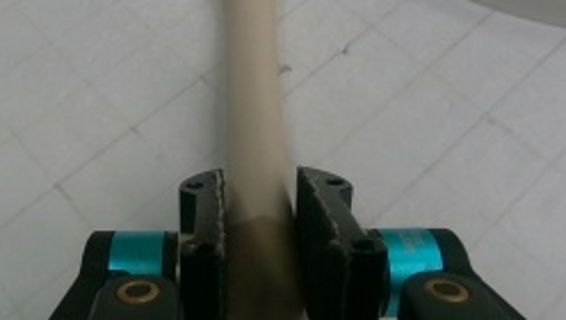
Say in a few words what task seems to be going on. Gripping a long beige rod
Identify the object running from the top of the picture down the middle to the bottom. It is a long, smooth beige rod that looks like a handle.
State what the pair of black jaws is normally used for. They are used to grip and hold objects.
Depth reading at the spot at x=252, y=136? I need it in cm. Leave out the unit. 10.6
